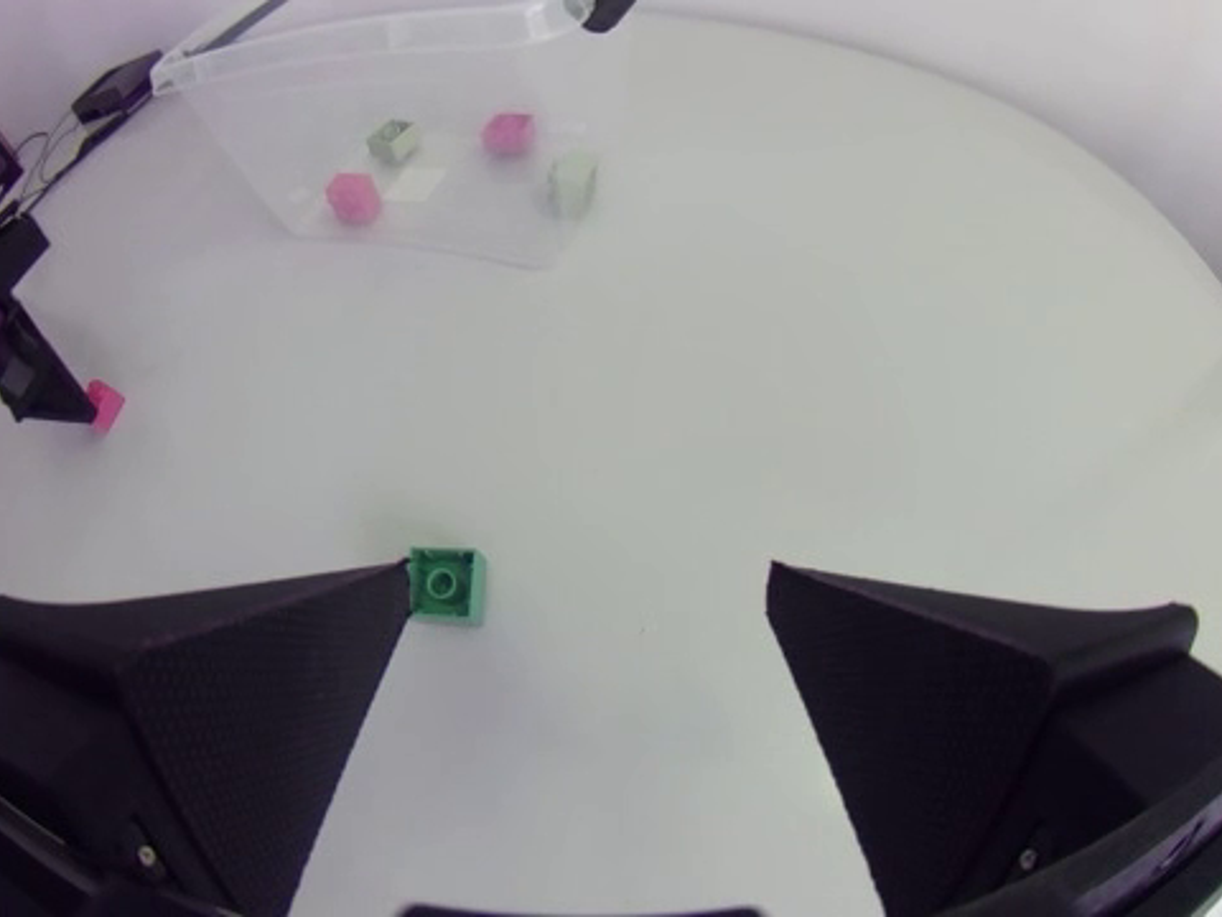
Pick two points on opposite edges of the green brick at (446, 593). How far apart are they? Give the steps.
Actual size ≈ 3.2 cm
Edge pixels: (446, 548), (446, 620)
Apparent size = 620 - 548 = 72 px
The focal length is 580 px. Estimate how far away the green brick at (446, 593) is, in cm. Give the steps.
Distance from the camera = focal length · actual size / apparent size = 580 · 3.2 / 72 = 25.8 cm
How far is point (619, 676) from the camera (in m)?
0.237
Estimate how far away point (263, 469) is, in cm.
29.5
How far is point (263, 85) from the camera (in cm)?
23.0
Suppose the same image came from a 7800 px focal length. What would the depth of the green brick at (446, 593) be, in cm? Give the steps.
Distance from the camera = focal length · actual size / apparent size = 7800 · 3.2 / 72 = 346.7 cm
